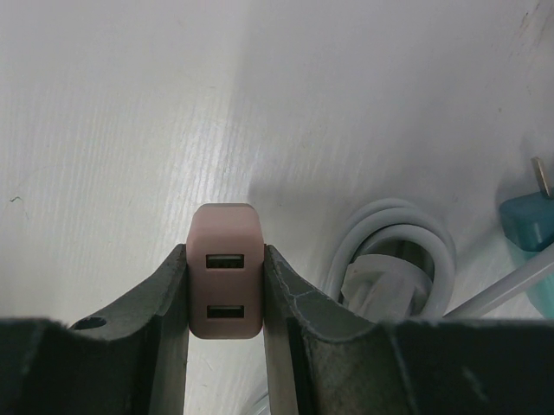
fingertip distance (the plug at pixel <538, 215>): 11 cm
